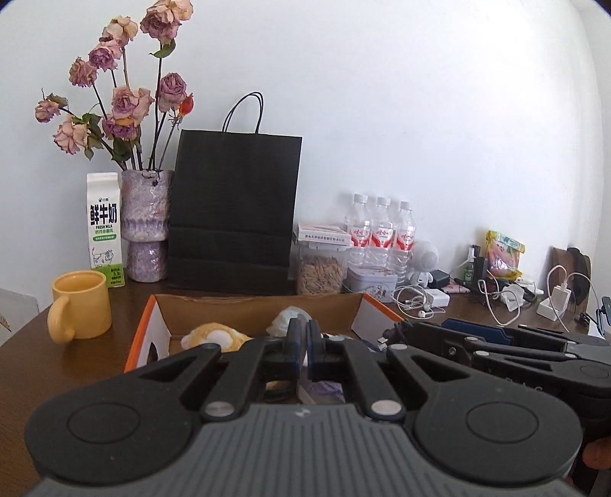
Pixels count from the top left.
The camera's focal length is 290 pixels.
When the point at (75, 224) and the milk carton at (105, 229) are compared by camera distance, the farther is the point at (75, 224).
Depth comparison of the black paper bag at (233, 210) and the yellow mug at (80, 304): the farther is the black paper bag.
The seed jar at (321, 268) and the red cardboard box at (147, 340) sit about 0.388 m from each other.
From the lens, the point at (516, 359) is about 0.102 m away.
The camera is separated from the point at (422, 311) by 0.551 m.
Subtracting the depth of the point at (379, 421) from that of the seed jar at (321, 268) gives 0.533 m.
